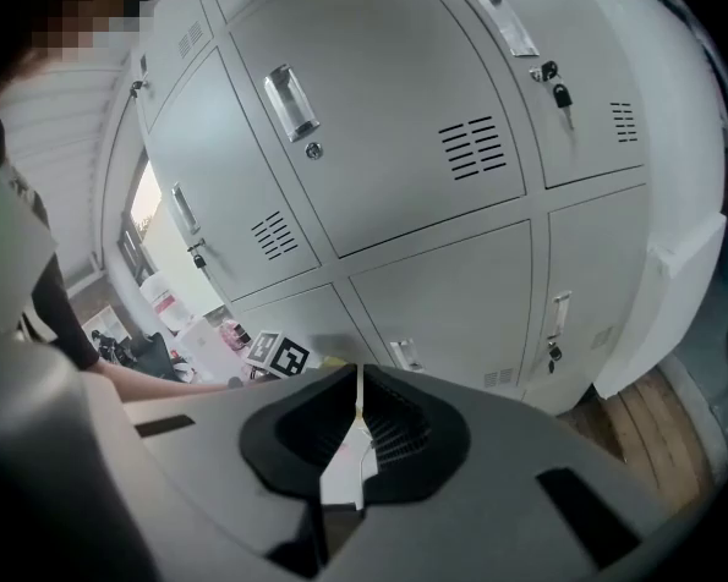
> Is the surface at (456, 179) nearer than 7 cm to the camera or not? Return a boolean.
False
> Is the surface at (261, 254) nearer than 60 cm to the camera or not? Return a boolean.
True
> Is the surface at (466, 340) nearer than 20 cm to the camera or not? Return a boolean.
False
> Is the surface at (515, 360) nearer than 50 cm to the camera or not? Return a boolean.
True
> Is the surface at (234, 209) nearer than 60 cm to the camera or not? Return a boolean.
True
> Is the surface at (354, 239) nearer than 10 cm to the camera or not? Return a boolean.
False
